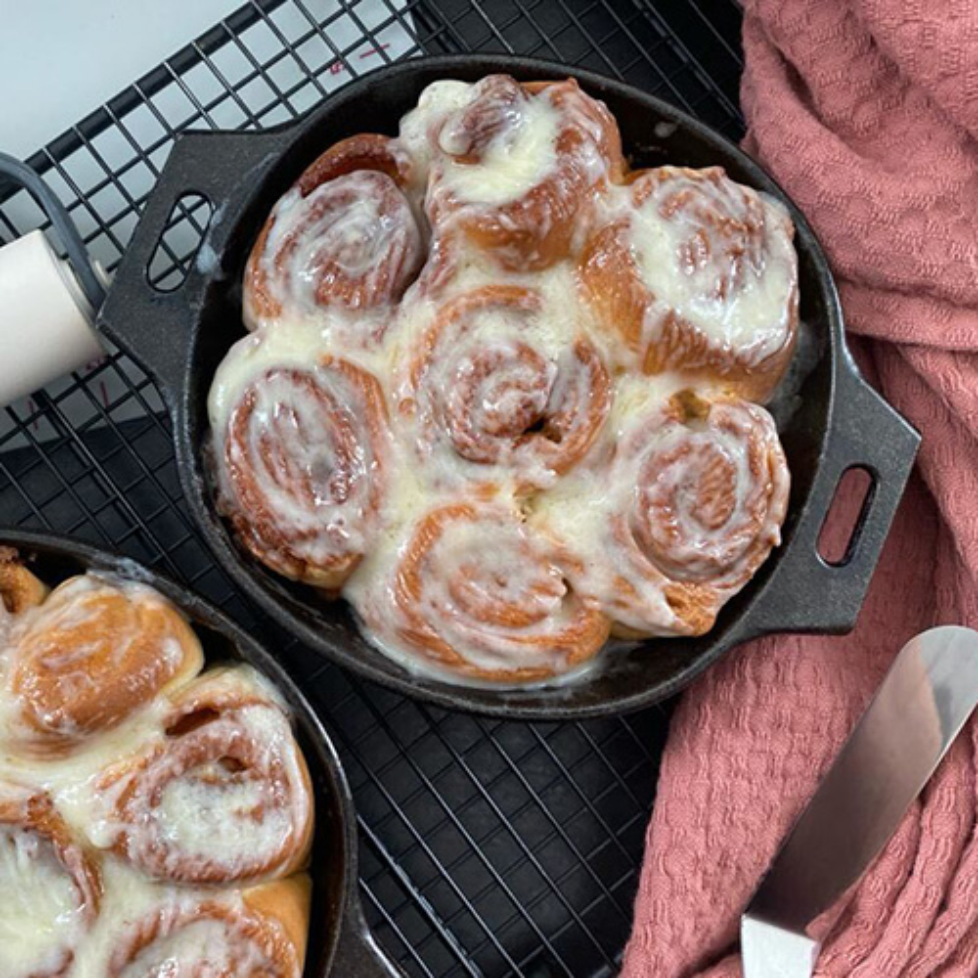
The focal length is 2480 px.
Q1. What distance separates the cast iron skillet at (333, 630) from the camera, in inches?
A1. 32.9 in

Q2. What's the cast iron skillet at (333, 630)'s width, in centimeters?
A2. 21.9 cm

